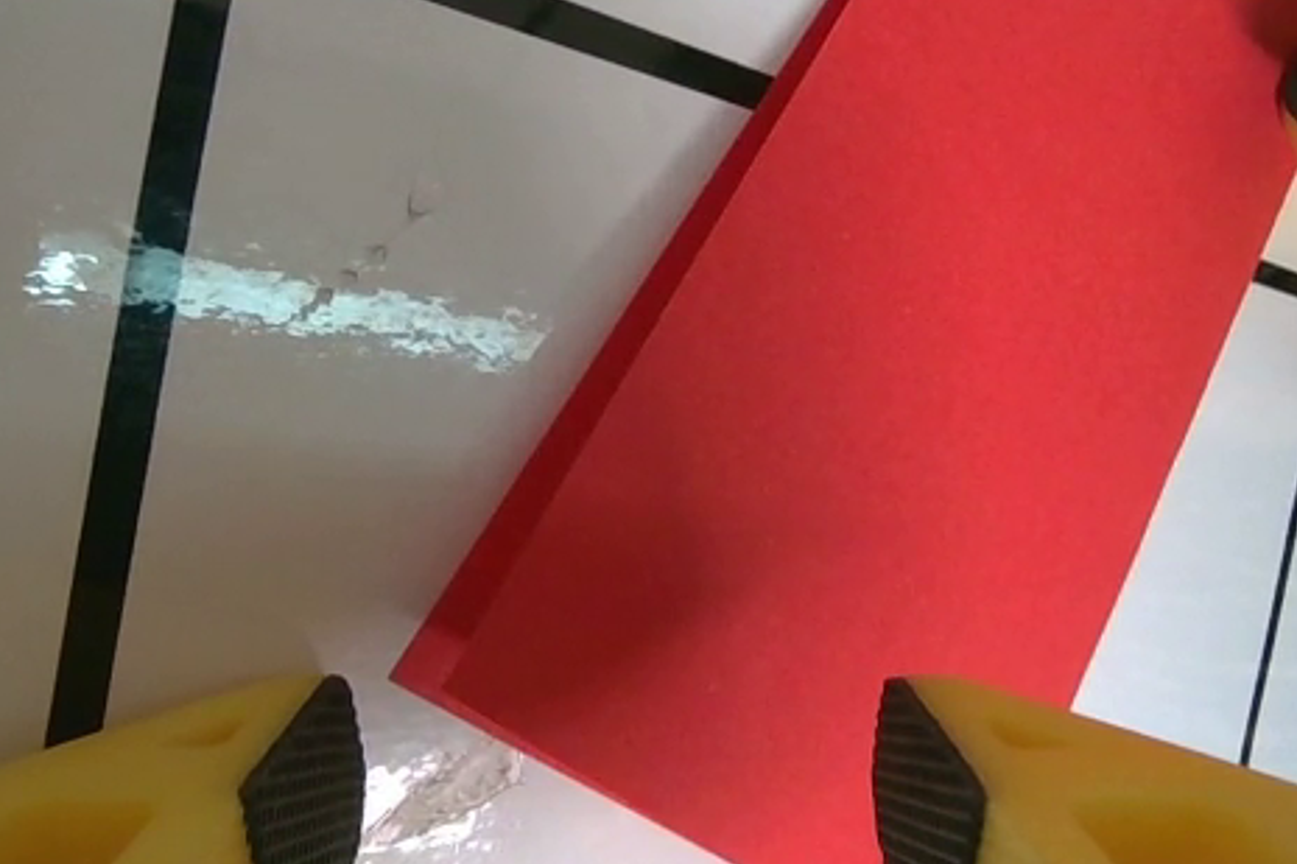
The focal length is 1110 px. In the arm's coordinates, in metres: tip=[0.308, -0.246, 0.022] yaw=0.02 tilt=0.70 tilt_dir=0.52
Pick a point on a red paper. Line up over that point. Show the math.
Red paper: at (867, 440)
Spot straight below the gripper: (541, 675)
Offset right in the image: about 0.044 m
Offset up in the image: about 0.016 m
Image right, in the arm's axes = (cos(yaw), sin(yaw)) = (cos(0.02), sin(0.02)) = (1.000, 0.020)
Image up, in the arm's axes = (-sin(yaw), cos(yaw)) = (-0.020, 1.000)
Move = offset right * image right + offset up * image up = 0.044 * (1.000, 0.020) + 0.016 * (-0.020, 1.000) = (0.044, 0.017) m
New position = tip + move = (0.308, -0.246) + (0.044, 0.017) = (0.352, -0.229) m
Distance to move = sqrt(0.044^2 + 0.017^2) = 0.047 m
Lined up before moving (within 0.02 m)? 0.047 >= 0.02, so no
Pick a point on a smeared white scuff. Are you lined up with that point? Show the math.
Smeared white scuff: at (74, 272)
Spot straight below the gripper: (541, 675)
Offset right in the image: about -0.036 m
Offset up in the image: about 0.040 m
Image right, in the arm's axes = (cos(yaw), sin(yaw)) = (cos(0.02), sin(0.02)) = (1.000, 0.020)
Image up, in the arm's axes = (-sin(yaw), cos(yaw)) = (-0.020, 1.000)
Move = offset right * image right + offset up * image up = -0.036 * (1.000, 0.020) + 0.040 * (-0.020, 1.000) = (-0.037, 0.039) m
New position = tip + move = (0.308, -0.246) + (-0.037, 0.039) = (0.271, -0.207) m
Distance to move = sqrt((-0.037)^2 + 0.039^2) = 0.054 m
Lined up (within 0.02 m)? 0.054 >= 0.02, so no
